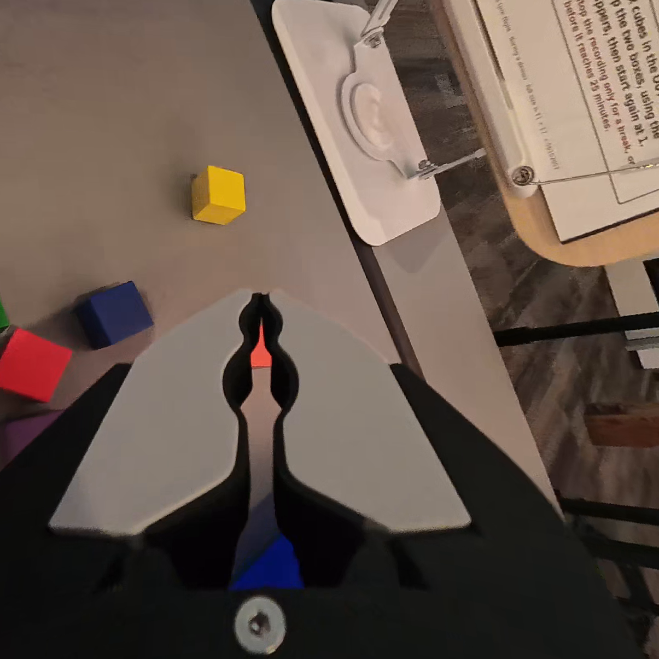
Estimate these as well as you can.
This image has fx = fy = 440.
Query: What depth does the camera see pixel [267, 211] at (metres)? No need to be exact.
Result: The camera is 0.32 m from pixel [267, 211].
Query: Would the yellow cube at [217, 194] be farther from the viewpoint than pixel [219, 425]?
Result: yes
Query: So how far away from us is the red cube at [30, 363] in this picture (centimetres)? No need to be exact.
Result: Roughly 17 cm from the viewpoint.
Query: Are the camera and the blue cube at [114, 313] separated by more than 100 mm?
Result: yes
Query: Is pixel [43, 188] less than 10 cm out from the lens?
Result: no
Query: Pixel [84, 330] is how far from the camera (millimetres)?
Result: Pixel [84, 330] sits about 211 mm away.
